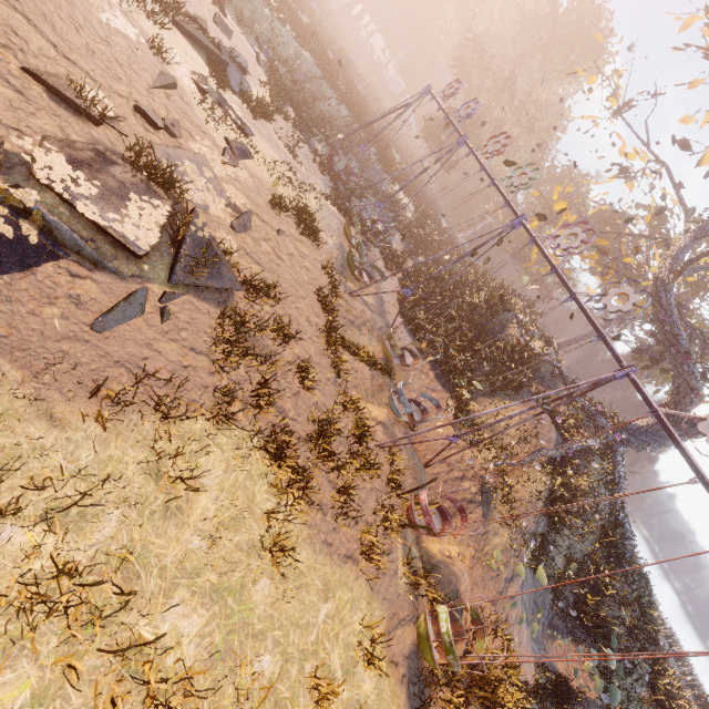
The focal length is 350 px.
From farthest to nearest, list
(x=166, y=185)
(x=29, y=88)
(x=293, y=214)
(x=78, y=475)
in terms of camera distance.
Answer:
1. (x=293, y=214)
2. (x=166, y=185)
3. (x=29, y=88)
4. (x=78, y=475)

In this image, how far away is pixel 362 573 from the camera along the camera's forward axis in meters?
7.06

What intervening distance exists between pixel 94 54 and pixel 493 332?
1753cm

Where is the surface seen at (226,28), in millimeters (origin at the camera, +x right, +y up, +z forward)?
(-5792, 14768, 16047)

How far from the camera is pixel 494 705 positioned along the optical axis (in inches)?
317

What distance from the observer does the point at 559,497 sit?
576 inches

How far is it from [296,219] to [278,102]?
334 inches

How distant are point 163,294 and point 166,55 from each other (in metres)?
8.71

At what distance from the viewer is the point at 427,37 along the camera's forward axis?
74.4 m

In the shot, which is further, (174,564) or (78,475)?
(174,564)

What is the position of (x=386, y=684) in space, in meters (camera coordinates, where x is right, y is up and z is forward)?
(0.56, -5.89, 6.33)

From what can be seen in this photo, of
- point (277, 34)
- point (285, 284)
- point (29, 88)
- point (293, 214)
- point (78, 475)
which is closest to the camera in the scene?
point (78, 475)

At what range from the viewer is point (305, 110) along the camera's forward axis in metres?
19.0

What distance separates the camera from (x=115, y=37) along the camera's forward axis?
888cm

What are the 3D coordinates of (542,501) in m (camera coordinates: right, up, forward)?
(7.64, -5.97, 14.42)

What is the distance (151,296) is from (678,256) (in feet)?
77.9

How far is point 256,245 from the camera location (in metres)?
9.63

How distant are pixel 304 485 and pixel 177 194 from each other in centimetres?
663

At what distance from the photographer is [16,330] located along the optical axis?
4.33 meters

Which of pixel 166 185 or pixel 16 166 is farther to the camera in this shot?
pixel 166 185

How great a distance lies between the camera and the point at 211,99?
11531 millimetres

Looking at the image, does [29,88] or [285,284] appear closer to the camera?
[29,88]

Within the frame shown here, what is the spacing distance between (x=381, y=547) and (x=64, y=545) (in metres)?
5.93
